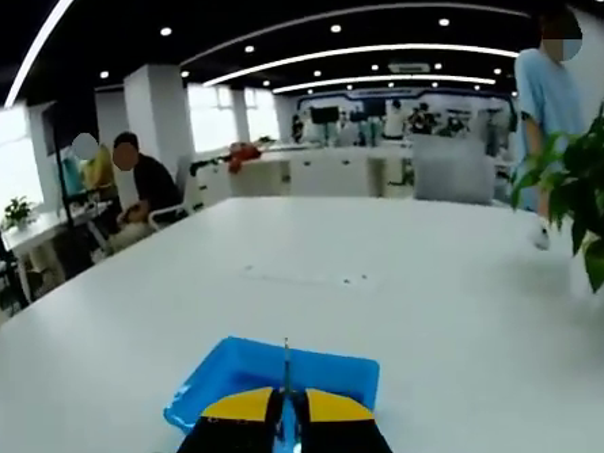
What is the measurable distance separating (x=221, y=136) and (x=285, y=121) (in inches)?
52.68

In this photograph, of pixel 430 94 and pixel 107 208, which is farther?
pixel 430 94

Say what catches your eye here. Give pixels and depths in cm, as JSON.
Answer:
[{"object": "container", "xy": [239, 366], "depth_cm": 28.7}]

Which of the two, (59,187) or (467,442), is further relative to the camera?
(59,187)

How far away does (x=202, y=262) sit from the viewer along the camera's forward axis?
614 mm

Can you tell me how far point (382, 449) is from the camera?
0.058m

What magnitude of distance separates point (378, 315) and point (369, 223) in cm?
39.7

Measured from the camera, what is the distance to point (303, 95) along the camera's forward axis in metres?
5.471

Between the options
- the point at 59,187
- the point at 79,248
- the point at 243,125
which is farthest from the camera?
the point at 243,125

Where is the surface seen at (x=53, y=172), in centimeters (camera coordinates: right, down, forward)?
(-155.4, -38.4, 128.7)

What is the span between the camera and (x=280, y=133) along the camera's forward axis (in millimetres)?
5583

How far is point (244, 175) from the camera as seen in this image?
3197mm

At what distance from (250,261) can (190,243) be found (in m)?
0.245

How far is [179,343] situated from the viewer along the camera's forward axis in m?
0.352

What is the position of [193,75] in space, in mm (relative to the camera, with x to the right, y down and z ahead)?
(-2033, -2972, 4709)

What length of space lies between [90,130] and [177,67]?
10.276ft

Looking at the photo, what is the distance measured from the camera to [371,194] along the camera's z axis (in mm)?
2767

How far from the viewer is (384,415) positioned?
22.6cm
